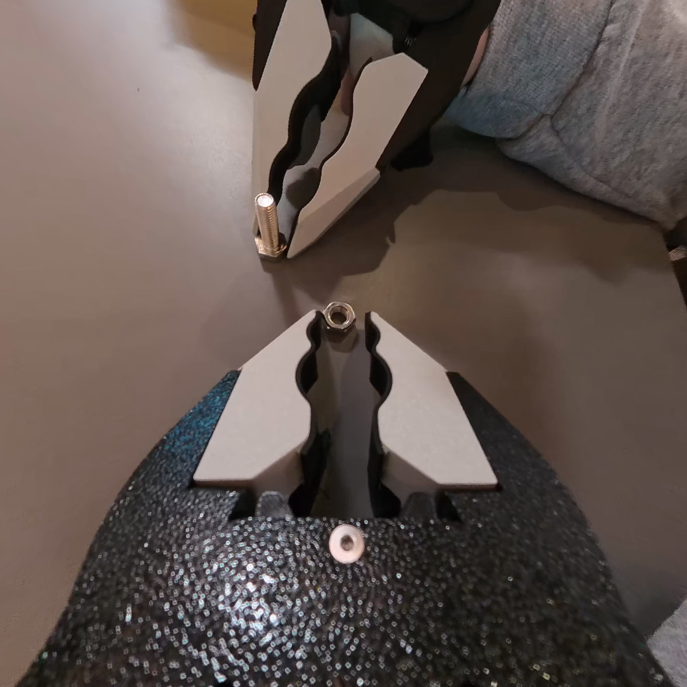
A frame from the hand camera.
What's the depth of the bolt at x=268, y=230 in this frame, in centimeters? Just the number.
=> 14.5
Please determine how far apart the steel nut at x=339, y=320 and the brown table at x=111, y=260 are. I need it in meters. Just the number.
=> 0.126
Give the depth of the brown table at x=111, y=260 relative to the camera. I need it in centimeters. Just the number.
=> 15.4
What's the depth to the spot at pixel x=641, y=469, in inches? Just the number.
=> 6.0
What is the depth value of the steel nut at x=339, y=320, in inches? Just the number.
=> 6.3
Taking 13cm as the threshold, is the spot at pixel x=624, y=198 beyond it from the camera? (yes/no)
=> Yes
